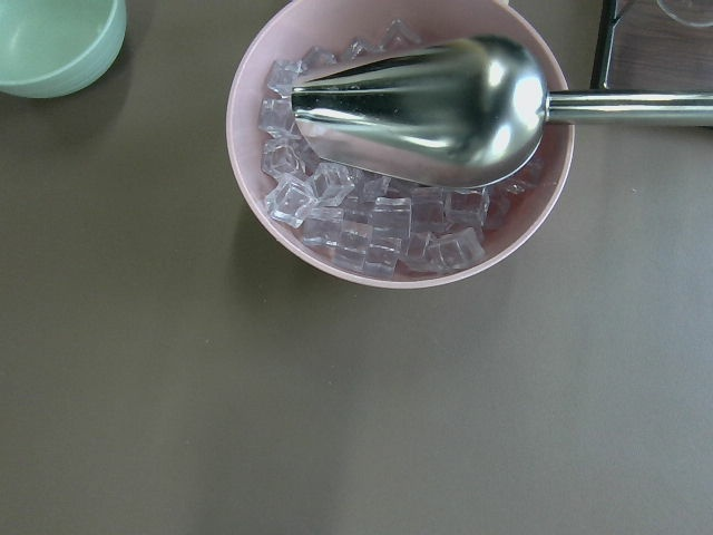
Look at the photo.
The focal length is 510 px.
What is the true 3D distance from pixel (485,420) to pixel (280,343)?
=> About 0.152 m.
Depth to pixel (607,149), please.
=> Roughly 0.397 m.
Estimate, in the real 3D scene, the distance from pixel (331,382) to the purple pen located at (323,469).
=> I can't answer that: there isn't a purple pen in the photo.
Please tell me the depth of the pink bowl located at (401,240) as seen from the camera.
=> I'd estimate 0.326 m.
